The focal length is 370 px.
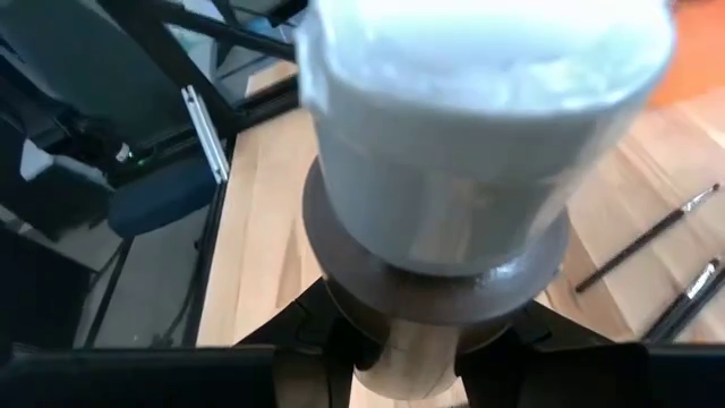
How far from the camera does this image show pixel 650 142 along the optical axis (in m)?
0.335

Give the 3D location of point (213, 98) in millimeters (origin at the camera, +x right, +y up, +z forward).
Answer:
(-252, 170, 591)

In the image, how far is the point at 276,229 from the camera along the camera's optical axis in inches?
18.29

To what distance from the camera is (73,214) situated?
2187 millimetres

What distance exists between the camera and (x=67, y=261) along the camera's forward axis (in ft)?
6.054

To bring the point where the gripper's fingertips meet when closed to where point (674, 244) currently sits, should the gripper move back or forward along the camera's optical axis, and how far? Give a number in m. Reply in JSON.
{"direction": "forward", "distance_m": 0.171}

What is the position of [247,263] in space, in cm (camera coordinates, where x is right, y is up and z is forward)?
(-14.9, -7.4, 44.9)

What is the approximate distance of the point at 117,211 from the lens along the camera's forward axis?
1259 mm

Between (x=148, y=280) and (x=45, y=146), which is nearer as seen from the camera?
(x=45, y=146)

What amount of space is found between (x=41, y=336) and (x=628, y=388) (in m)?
2.074

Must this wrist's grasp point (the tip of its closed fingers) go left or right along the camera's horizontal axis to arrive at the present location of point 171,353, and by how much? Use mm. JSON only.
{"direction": "left", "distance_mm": 29}

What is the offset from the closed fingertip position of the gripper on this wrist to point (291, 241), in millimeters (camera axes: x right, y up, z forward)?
(-103, -28, 332)

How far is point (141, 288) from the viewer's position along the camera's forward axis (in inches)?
65.56

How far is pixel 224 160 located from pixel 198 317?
0.864 feet

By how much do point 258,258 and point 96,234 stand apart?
7.140ft

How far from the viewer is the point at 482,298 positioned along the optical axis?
2.34 inches

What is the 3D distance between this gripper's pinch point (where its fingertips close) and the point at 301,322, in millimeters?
50

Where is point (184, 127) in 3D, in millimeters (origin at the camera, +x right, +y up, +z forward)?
(-357, 146, 704)

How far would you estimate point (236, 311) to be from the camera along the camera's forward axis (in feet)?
1.355

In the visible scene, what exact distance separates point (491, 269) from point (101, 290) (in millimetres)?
2192

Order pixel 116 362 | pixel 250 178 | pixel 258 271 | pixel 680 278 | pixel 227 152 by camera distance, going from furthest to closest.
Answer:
pixel 227 152, pixel 250 178, pixel 258 271, pixel 680 278, pixel 116 362

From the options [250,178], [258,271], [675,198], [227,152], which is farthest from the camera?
[227,152]

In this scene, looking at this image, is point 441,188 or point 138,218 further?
point 138,218

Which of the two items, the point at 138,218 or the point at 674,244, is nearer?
the point at 674,244

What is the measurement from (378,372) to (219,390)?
2.29 inches

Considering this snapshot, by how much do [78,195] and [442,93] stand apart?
8.913 ft

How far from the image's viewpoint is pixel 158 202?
1.192 meters
